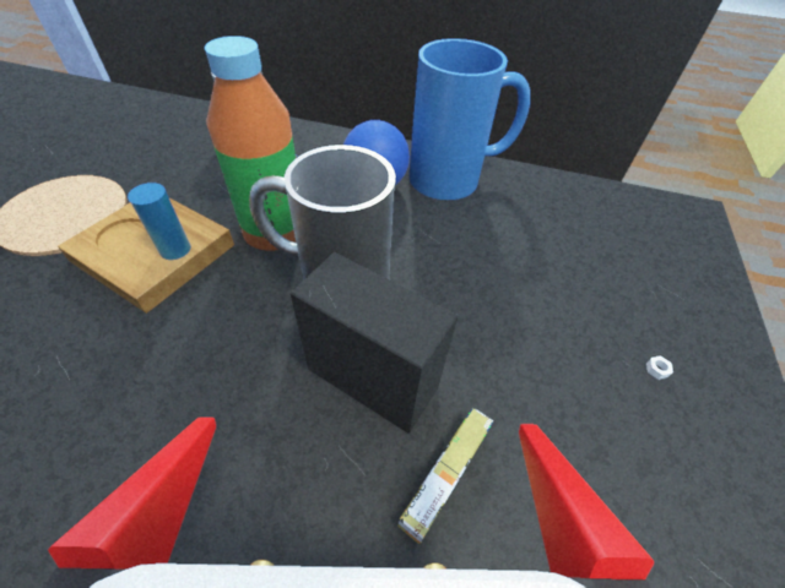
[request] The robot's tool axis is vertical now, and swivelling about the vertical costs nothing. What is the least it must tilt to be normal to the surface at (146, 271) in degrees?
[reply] 0
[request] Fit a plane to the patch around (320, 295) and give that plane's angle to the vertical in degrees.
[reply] 90
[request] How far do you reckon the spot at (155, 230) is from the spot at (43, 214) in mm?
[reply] 152
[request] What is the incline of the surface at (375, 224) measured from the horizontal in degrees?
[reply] 90
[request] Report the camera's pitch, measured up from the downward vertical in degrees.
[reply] 39
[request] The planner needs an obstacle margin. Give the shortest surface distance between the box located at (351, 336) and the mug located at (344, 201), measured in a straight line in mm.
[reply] 14
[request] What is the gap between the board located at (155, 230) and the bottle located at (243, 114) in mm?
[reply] 9
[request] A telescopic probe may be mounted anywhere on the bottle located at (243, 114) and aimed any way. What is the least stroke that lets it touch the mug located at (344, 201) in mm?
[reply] 10
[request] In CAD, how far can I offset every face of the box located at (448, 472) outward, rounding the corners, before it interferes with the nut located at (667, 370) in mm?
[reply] 126
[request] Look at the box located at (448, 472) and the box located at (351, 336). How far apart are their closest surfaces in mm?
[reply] 24
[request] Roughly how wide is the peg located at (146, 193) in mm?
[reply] 23
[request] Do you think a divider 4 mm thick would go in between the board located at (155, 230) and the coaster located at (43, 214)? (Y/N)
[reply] Y
